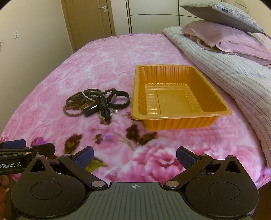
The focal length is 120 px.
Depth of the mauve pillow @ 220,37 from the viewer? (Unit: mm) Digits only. 360
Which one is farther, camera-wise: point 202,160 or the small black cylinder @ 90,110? small black cylinder @ 90,110
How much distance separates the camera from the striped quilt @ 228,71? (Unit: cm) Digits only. 30.5
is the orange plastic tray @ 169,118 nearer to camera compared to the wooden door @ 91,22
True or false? True
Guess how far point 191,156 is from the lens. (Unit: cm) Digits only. 9.6
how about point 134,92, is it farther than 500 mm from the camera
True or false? False
